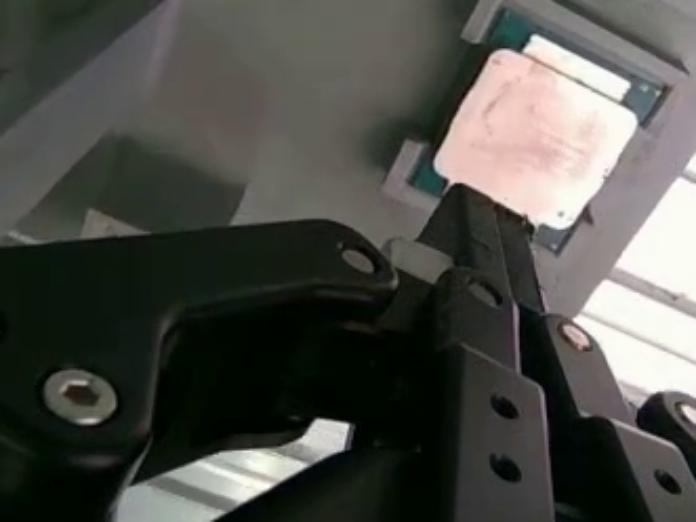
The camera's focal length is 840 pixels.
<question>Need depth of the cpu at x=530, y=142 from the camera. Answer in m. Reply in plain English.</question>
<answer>Around 0.213 meters.</answer>
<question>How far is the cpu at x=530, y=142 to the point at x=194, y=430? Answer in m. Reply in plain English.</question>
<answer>They're about 0.137 meters apart.</answer>
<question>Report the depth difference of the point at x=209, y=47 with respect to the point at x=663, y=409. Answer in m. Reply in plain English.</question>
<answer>by 0.110 meters</answer>
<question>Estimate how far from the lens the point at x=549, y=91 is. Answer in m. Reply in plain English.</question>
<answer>I'd say 0.206 meters.</answer>
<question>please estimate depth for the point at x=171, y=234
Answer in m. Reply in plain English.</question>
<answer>It's roughly 0.104 meters from the lens.</answer>
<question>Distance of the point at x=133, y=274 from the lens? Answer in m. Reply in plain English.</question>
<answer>Depth: 0.094 meters.</answer>
